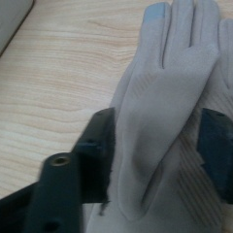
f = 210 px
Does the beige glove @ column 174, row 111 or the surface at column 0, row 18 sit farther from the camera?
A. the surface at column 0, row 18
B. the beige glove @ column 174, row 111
A. the surface at column 0, row 18
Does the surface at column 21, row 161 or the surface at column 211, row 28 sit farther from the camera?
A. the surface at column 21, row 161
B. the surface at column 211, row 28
A. the surface at column 21, row 161
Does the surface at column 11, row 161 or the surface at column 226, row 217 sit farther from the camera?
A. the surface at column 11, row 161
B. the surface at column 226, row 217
A. the surface at column 11, row 161
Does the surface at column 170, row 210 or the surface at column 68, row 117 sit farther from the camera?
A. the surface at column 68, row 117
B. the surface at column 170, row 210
A. the surface at column 68, row 117
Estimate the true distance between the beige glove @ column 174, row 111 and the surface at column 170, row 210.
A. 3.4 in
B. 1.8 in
B. 1.8 in
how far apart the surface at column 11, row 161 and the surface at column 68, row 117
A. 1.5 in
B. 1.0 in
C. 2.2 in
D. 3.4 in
C. 2.2 in
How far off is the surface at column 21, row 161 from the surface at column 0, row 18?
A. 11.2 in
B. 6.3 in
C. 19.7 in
B. 6.3 in
